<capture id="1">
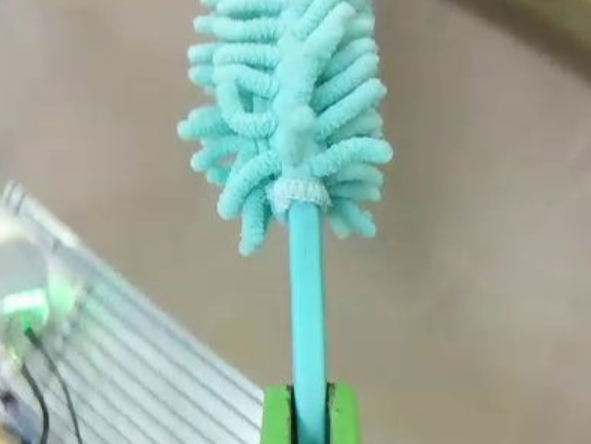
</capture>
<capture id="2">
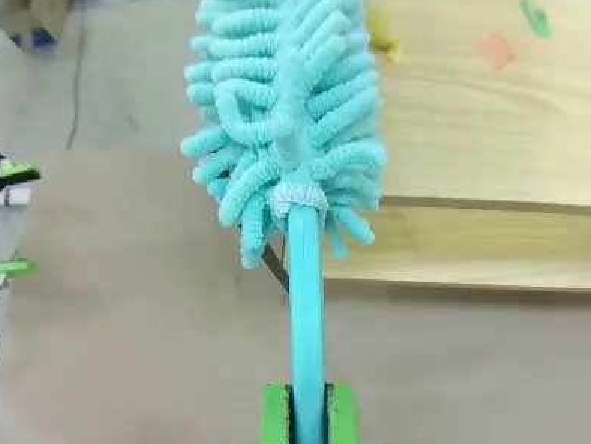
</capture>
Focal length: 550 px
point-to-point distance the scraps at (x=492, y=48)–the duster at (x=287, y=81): 175 millimeters
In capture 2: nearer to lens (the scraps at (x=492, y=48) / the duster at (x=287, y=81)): the duster
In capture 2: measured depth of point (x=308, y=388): 141 millimeters
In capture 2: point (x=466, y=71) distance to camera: 281 millimeters
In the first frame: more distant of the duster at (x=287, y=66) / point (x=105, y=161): point (x=105, y=161)
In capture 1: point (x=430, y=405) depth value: 456 millimeters
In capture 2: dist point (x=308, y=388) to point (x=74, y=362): 594 millimeters
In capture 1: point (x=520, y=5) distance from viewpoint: 443 millimeters
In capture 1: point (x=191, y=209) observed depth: 566 millimeters
